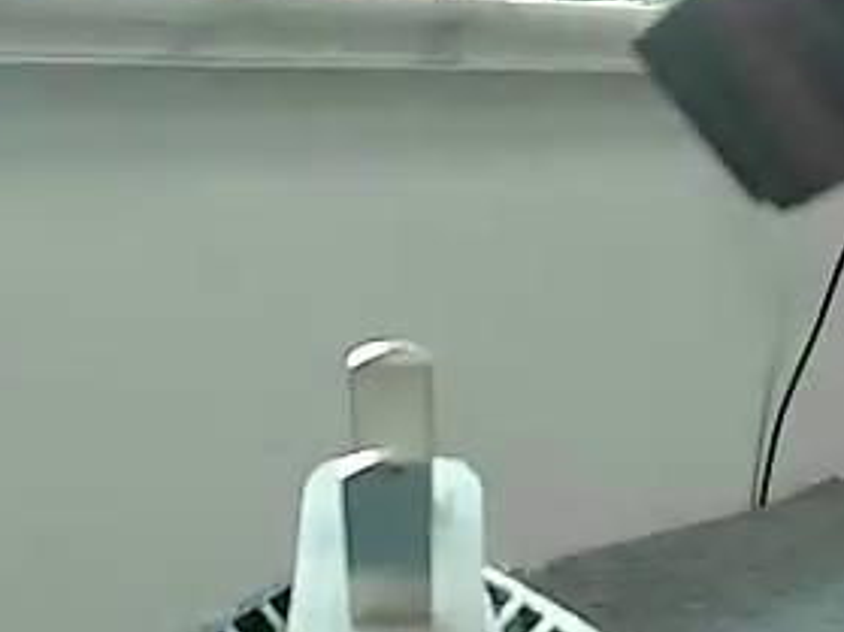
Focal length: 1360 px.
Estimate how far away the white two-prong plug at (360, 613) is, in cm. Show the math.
Real size ~ 1.7 cm
Endpoints: (288, 613), (488, 613)
Size in pixels = 488 - 288 = 200 px
Depth = focal length * real size / size in pixels = 1360 * 1.7 / 200 = 11.6 cm
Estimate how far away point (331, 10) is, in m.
0.500
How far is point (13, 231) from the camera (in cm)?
48.1
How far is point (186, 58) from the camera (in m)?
0.476
